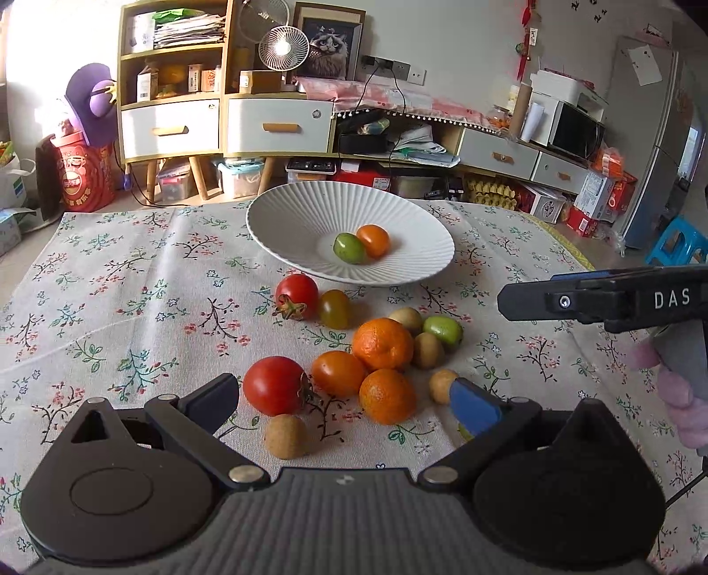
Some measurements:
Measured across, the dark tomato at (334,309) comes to 24 mm.
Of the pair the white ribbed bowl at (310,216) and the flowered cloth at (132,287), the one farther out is the white ribbed bowl.
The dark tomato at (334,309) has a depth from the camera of 250 mm.
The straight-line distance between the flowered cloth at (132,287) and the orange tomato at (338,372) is 204 mm.
